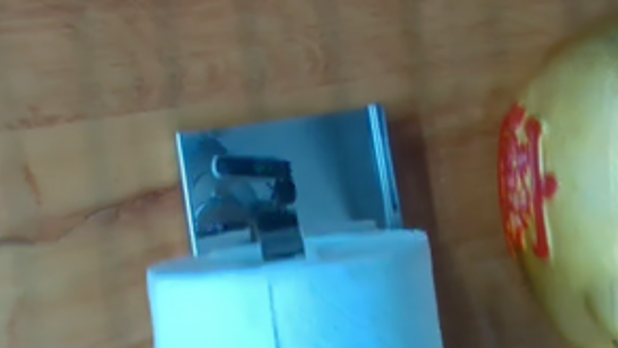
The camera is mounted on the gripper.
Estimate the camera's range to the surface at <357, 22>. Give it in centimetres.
About 46.0 centimetres.
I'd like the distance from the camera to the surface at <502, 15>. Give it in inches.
18.2 inches from the camera.
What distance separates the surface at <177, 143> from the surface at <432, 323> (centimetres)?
I get 15.1 centimetres.
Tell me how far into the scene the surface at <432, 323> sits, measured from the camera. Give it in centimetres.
Around 38.7 centimetres.
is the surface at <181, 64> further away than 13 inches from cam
Yep
